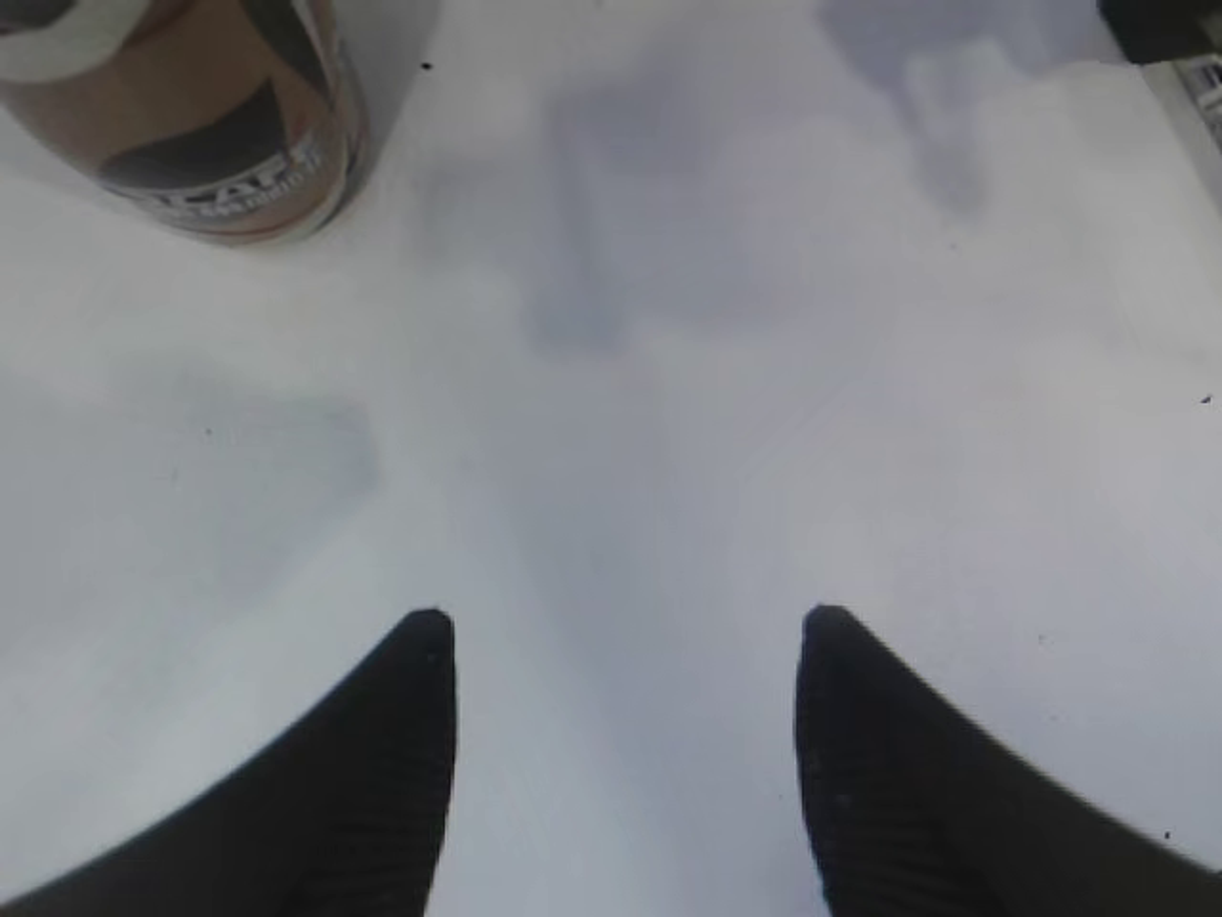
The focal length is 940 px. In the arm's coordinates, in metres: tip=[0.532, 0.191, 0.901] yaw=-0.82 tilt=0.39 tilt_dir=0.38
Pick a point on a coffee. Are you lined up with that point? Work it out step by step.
Coffee: at (193, 115)
Spot straight below the gripper: (551, 547)
Offset right in the picture: about -0.062 m
Offset up in the picture: about 0.079 m
Picture right, in the arm's axes = (cos(yaw), sin(yaw)) = (cos(-0.82), sin(-0.82)) = (0.682, -0.731)
Picture up, in the arm's axes = (-sin(yaw), cos(yaw)) = (0.731, 0.682)
Move = offset right * picture right + offset up * picture up = -0.062 * (0.682, -0.731) + 0.079 * (0.731, 0.682) = (0.015, 0.099) m
Target = tip + move = (0.532, 0.191) + (0.015, 0.099) = (0.547, 0.290) m
Length of the move = sqrt(0.015^2 + 0.099^2) = 0.100 m
Lined up (within 0.02 m)? 0.100 >= 0.02, so no
